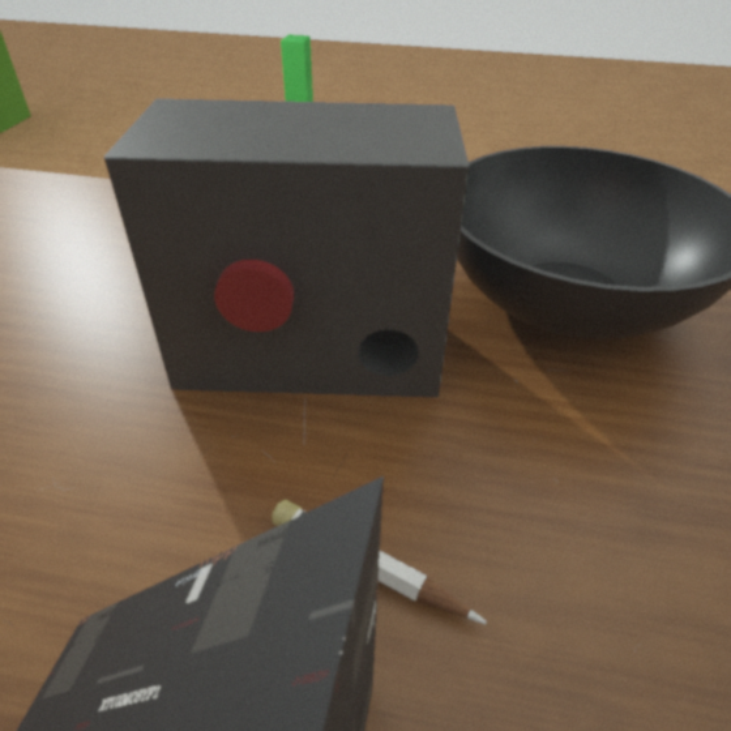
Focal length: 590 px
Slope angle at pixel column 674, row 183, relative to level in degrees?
81 degrees
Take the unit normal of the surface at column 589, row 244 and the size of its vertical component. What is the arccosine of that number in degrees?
37 degrees
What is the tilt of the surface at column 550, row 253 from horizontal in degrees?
13 degrees
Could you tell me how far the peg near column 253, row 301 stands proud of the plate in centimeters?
0.7cm
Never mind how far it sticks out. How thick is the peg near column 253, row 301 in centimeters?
3.2cm
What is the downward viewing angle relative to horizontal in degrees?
42 degrees
